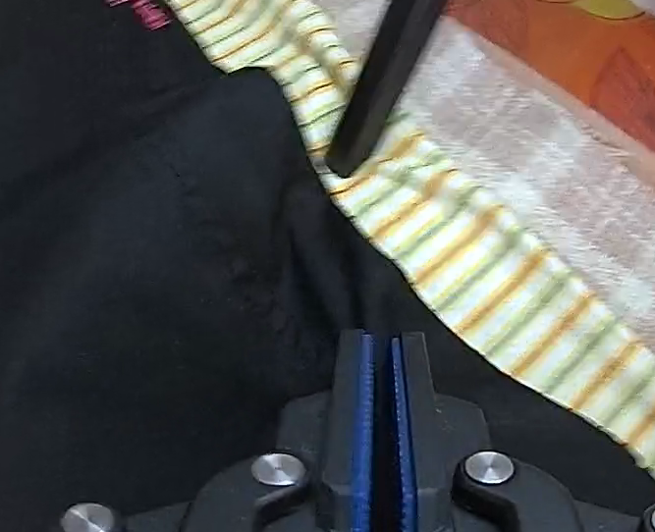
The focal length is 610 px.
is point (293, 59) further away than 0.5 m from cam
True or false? false
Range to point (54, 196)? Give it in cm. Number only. 14.3
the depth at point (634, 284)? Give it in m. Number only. 0.164
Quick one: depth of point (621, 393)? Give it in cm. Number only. 14.9
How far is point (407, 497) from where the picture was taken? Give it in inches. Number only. 3.0
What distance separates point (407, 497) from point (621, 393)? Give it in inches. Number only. 3.9
